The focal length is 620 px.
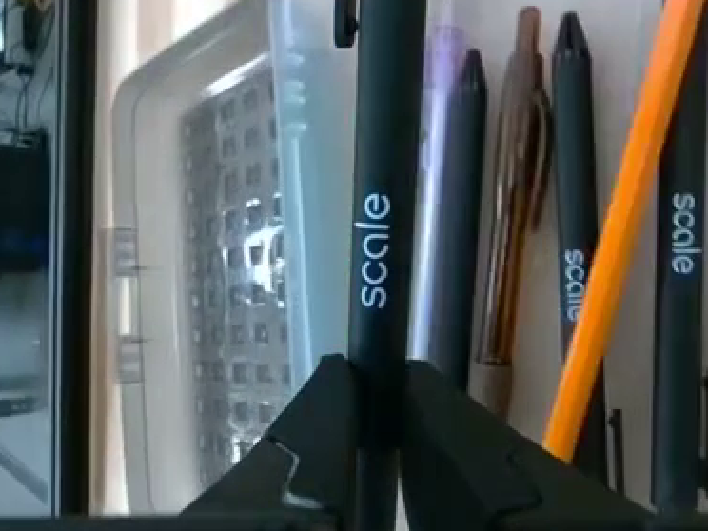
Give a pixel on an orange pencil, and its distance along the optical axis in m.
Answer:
[634,196], 0.146 m

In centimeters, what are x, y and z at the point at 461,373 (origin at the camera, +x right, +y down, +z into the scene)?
(3.1, 3.2, 18.2)

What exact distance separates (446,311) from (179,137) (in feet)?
0.59

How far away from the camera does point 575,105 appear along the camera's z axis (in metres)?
0.16

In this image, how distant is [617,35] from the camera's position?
0.549 ft

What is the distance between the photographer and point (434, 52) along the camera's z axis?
0.19 m

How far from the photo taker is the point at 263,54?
0.25 metres

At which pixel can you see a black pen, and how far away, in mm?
(370, 157), 91 mm

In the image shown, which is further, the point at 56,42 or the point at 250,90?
the point at 56,42

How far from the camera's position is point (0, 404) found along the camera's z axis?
287.6 centimetres

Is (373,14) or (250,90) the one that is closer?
(373,14)

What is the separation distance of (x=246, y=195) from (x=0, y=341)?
3159 mm

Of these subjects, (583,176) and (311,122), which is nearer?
(583,176)

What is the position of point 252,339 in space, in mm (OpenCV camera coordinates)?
(-44, 32, 265)

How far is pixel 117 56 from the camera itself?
36.3 cm

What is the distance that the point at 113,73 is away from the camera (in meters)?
0.36

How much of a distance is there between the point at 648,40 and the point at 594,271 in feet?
0.20

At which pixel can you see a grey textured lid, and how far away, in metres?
(212, 255), 0.282 metres

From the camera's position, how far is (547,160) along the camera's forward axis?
6.72 inches

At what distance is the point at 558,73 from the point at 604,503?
0.13 m
